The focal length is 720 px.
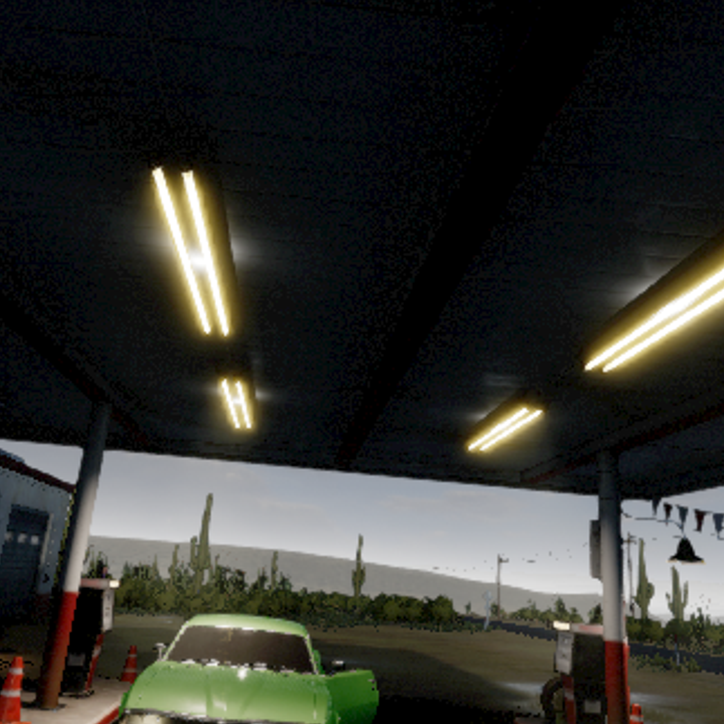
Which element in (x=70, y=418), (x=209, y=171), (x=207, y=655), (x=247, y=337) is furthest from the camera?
(x=70, y=418)

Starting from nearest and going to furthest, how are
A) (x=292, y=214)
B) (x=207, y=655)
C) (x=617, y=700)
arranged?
(x=292, y=214), (x=207, y=655), (x=617, y=700)

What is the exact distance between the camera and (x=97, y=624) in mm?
9885

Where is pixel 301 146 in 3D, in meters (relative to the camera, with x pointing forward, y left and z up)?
(3.98, 0.36, 1.22)

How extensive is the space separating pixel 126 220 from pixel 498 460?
9620 millimetres

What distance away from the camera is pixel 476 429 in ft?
35.3

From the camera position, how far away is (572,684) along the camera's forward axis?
1051cm

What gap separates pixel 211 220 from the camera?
4.65 metres

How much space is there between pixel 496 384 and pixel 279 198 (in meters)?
4.56

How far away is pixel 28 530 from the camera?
2072cm

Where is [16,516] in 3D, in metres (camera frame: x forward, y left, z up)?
(19.73, 9.74, -4.30)

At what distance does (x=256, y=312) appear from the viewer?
664cm

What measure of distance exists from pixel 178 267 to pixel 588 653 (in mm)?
8232

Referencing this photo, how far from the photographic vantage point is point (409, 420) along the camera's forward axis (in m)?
10.6

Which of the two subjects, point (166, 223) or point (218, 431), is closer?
point (166, 223)

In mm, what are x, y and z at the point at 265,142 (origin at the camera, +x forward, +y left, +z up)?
(3957, 557, 1244)

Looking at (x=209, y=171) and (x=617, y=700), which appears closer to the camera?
(x=209, y=171)

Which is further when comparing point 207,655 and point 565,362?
point 207,655

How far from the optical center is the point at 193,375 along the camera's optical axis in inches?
354

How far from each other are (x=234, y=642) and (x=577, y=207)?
6288mm

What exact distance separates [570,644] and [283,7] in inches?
394

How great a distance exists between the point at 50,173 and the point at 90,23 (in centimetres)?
154

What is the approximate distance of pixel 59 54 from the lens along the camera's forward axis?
3.33 metres
